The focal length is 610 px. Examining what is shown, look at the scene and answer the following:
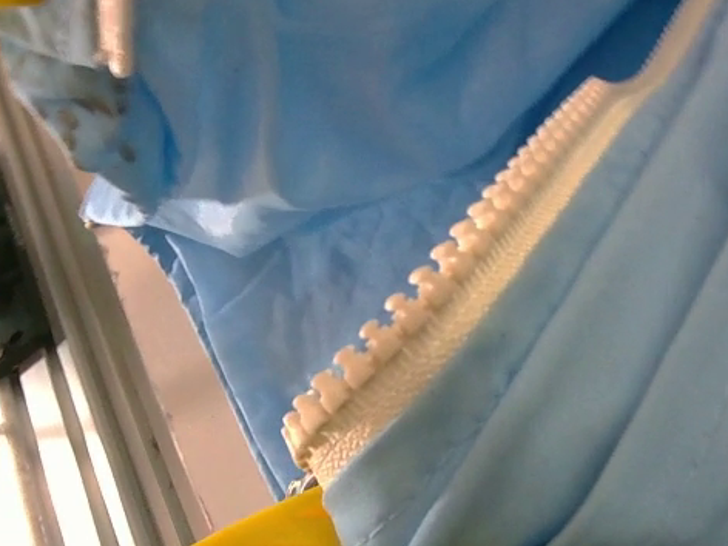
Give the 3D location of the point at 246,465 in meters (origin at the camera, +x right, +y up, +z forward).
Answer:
(-0.056, -0.091, 0.283)

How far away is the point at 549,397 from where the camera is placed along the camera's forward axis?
0.197 feet

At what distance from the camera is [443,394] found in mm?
60

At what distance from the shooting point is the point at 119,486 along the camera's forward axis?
306 mm

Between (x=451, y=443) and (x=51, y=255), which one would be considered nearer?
(x=451, y=443)

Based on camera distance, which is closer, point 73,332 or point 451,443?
point 451,443

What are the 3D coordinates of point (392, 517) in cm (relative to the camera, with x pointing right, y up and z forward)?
(0.3, -2.3, 5.7)

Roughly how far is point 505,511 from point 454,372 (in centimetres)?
1.4

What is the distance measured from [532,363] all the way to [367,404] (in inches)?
0.68

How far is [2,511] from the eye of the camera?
0.33 metres

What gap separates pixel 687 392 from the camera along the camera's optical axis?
62mm

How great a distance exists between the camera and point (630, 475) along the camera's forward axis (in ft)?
0.19

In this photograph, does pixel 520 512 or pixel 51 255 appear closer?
pixel 520 512

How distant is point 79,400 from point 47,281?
8.9cm

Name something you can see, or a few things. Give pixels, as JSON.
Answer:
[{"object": "zipper strip", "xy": [495, 266]}]

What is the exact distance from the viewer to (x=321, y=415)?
0.201ft

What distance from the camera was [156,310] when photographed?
0.34 m

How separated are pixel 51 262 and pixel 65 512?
0.16 m
